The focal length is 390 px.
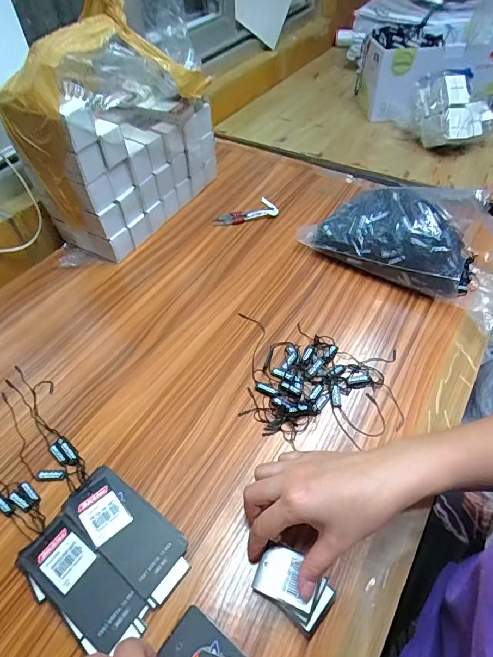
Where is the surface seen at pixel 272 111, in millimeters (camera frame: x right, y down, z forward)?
(58, -477, 848)

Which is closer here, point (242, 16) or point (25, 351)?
point (25, 351)

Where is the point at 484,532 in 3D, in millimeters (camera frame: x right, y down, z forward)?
(256, 219, 415)

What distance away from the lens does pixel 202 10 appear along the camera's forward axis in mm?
862

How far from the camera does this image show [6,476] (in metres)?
0.39

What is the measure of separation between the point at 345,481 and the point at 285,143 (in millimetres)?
712

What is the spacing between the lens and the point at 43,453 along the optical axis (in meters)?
0.40

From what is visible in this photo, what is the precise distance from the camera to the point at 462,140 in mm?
713

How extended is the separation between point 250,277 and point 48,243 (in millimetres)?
325

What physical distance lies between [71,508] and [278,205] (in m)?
0.54

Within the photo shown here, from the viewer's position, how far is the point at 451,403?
1.404 ft

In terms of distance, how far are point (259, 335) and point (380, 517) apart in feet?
0.85

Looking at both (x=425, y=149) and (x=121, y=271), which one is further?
(x=425, y=149)

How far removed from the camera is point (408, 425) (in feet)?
1.35

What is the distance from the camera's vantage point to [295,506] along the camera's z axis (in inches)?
11.61

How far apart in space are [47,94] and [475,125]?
71.1 centimetres

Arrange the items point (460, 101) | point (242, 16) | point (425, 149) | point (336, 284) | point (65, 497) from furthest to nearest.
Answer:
1. point (242, 16)
2. point (425, 149)
3. point (460, 101)
4. point (336, 284)
5. point (65, 497)

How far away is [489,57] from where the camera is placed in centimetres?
76.1

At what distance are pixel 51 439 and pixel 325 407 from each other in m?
0.30

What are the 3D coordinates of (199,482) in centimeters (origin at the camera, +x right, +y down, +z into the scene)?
(-4.6, 15.2, 38.1)

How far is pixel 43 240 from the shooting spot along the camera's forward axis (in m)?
0.60

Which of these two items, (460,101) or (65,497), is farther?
(460,101)

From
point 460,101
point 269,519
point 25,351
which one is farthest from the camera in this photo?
point 460,101
